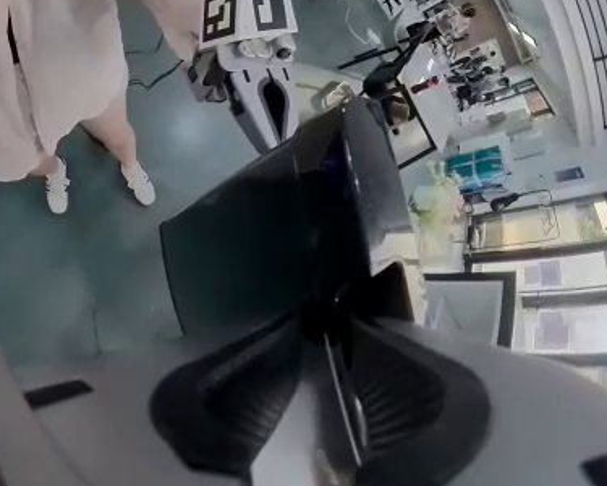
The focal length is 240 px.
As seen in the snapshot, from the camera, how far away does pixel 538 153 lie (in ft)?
10.483

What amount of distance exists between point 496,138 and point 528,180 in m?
1.132

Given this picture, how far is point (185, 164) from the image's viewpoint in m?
1.180

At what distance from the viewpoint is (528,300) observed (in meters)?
2.530

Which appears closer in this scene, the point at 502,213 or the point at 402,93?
the point at 402,93

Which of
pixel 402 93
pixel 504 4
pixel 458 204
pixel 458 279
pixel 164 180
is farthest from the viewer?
pixel 504 4

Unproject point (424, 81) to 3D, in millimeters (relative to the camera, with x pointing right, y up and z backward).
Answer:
(743, 974, -1178)

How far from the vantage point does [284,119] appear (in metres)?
0.266

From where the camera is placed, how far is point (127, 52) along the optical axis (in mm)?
926

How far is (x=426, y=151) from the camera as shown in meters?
1.583

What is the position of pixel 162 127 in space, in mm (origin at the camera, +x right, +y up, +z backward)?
(-746, 567, -1096)

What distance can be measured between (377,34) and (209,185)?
3169 millimetres

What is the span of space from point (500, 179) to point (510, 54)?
508.6cm

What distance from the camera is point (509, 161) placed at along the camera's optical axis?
356.1cm

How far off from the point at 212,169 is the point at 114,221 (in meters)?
0.562

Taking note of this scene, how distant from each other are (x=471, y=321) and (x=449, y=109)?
2150mm

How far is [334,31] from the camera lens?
6.414 feet

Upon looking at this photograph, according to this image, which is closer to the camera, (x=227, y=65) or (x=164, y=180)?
(x=227, y=65)

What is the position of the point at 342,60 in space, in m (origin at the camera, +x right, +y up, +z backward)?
(0.362, 1.811, -1.998)

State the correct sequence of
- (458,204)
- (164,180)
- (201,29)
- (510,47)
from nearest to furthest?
(201,29) < (458,204) < (164,180) < (510,47)

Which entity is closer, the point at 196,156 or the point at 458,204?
the point at 458,204

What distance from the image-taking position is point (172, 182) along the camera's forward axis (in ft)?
3.744

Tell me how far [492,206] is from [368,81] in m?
3.484
